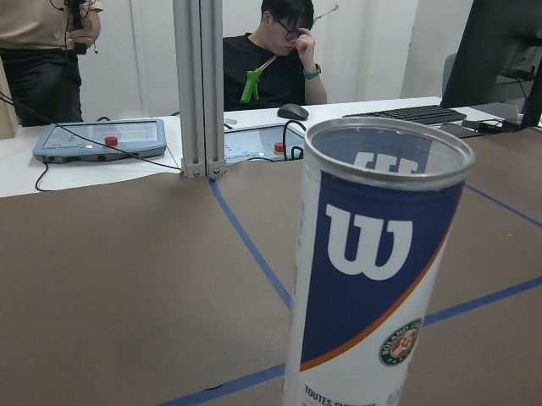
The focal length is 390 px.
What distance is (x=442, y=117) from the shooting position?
127.7cm

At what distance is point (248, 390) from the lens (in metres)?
0.301

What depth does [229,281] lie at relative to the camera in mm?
410

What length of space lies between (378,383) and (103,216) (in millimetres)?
420

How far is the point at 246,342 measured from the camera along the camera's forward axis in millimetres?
341

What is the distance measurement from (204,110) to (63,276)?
294 millimetres

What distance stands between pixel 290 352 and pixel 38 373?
211 mm

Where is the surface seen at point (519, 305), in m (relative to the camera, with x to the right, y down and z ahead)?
(0.251, 0.103, 0.396)

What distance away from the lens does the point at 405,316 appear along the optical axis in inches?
7.21

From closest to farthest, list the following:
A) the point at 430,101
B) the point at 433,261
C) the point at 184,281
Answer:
the point at 433,261 → the point at 184,281 → the point at 430,101

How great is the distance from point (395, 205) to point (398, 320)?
0.205 feet

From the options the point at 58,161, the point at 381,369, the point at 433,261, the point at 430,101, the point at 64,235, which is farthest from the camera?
the point at 430,101

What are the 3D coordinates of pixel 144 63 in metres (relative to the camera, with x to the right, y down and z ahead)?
(-0.714, -0.795, 2.214)

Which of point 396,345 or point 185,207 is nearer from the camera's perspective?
point 396,345

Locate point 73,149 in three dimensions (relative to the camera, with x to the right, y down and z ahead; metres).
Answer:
(-0.452, -0.127, 0.897)

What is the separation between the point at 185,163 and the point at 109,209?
13.3 cm

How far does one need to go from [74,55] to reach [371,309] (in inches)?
63.33

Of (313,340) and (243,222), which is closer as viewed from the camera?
(313,340)

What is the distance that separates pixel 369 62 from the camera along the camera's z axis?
2.330m

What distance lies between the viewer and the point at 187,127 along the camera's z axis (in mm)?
578

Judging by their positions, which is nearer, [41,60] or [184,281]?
[184,281]

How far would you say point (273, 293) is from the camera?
39.7 centimetres

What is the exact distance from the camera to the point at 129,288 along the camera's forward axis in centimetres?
39.5
